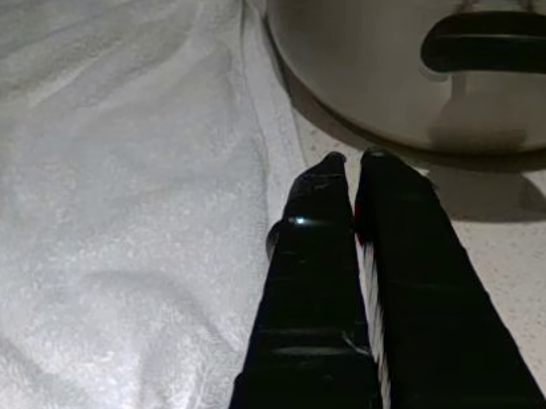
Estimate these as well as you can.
The camera is separated from the point at (328, 44) by 439 millimeters.
For the point at (513, 27) versus the point at (249, 122), the deeper object is the point at (249, 122).
From the viewpoint of this photo, the point at (282, 80) is 524 millimeters away.
